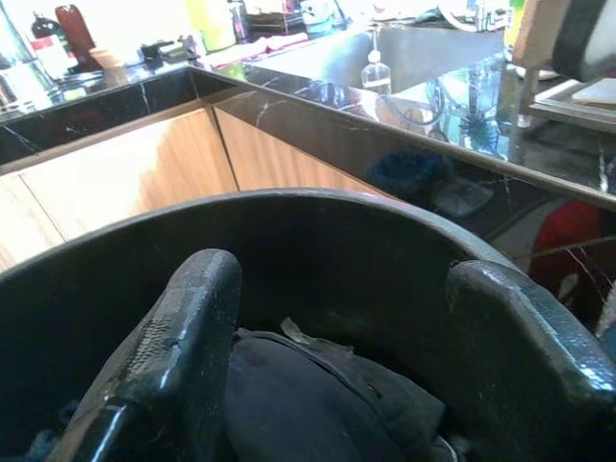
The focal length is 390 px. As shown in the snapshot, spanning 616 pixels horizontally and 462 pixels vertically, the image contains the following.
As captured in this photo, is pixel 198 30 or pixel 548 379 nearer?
pixel 548 379

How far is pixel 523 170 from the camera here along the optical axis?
31.6cm

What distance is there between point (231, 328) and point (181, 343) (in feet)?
0.105

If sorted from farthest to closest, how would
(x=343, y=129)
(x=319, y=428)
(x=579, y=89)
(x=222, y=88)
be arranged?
(x=222, y=88) → (x=343, y=129) → (x=579, y=89) → (x=319, y=428)

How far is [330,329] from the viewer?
11.03 inches

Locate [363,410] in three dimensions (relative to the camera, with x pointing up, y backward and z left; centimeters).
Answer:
(-9.1, -19.8, -2.6)

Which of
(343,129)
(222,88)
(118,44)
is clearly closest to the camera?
(343,129)

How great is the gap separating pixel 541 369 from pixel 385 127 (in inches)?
16.45

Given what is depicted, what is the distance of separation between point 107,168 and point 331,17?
2.472ft

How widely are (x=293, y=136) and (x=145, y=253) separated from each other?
50.0 centimetres

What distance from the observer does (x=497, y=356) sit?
8.0cm

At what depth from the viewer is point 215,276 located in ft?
0.269

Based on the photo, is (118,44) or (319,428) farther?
(118,44)

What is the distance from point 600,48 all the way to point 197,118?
94.9 centimetres

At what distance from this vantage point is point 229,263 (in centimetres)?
9.2

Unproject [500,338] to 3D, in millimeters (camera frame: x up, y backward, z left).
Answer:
(-22, -78, -38)

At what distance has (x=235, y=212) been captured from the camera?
9.99 inches

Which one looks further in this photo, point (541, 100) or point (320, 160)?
point (320, 160)

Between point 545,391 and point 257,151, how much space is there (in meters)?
0.880

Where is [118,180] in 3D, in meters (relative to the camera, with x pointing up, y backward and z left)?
(0.128, -1.005, 0.494)

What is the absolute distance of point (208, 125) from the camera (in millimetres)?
1055

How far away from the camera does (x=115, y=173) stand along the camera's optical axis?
99.5cm

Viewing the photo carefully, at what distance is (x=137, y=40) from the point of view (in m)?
1.271
